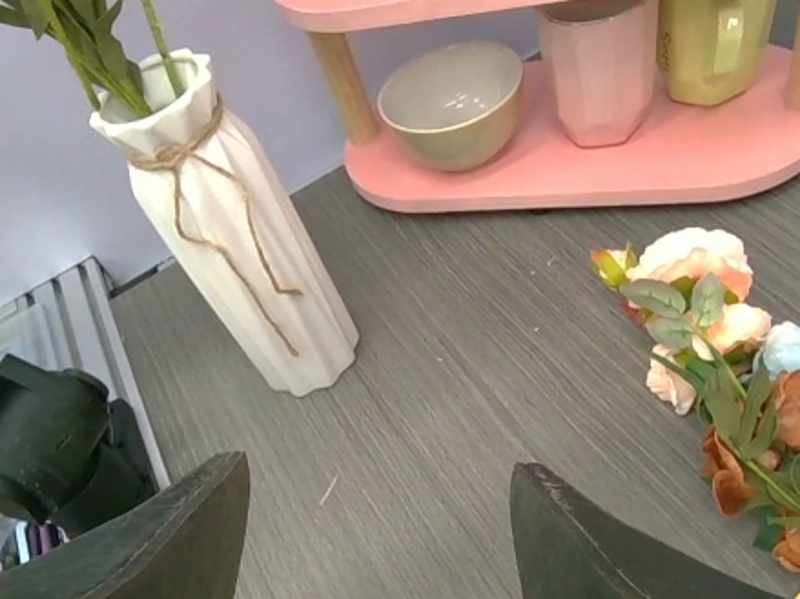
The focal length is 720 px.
Which side should I shove the vase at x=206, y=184 from, right or left, so it slides out of the frame across the closer side edge?
Answer:
right
Which border of the frame, left or right, lies furthest from the vase?
Answer:
right
